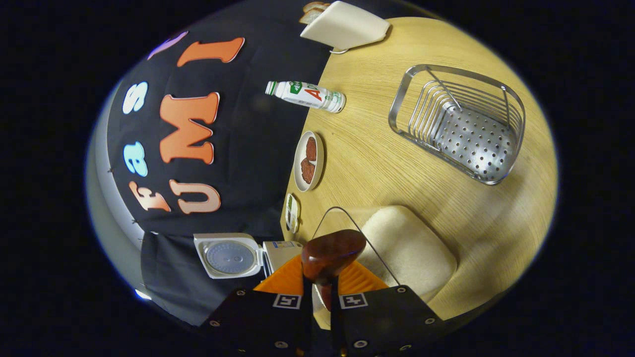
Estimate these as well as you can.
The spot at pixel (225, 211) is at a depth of 0.84 metres.
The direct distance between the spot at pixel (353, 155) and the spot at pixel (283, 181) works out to 0.62 metres.
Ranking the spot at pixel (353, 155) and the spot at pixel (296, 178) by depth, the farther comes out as the spot at pixel (296, 178).
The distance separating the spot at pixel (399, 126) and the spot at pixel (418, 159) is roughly 0.07 metres.
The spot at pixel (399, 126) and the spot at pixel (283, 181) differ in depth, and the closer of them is the spot at pixel (399, 126).
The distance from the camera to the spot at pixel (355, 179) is 0.31 metres.
